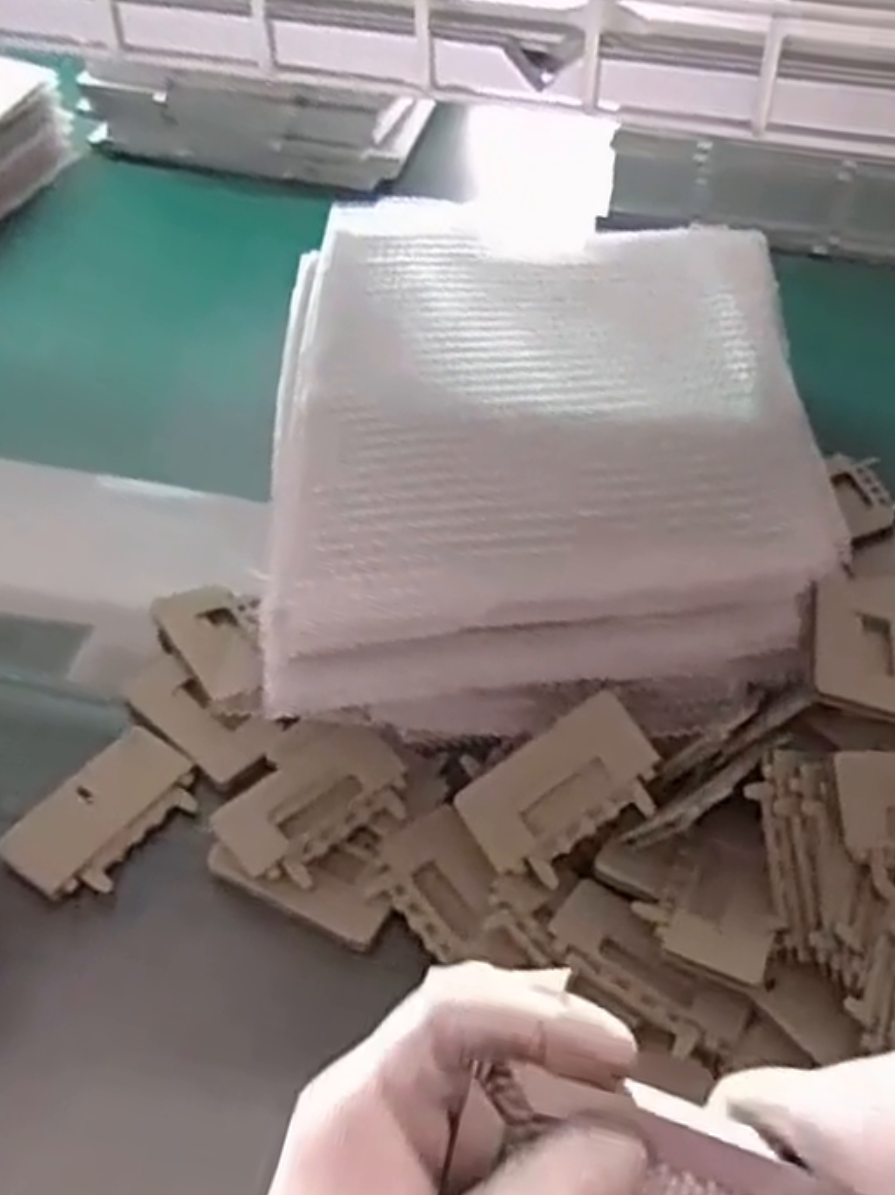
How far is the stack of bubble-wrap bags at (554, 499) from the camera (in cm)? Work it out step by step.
Edges: (267, 532), (848, 532)
Physical span: about 32.1 cm
Apparent span = 848 - 267 = 581 px
Focal length: about 1190 px
Distance = focal length * physical span / apparent span = 1190 * 32.1 / 581 = 65.7 cm
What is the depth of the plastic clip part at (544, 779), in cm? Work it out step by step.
Edges: (485, 856), (647, 738)
Physical span: about 8.8 cm
Apparent span = sqrt((647 - 485)^2 + (856 - 738)^2) = 200 px
Distance = focal length * physical span / apparent span = 1190 * 8.8 / 200 = 52.4 cm
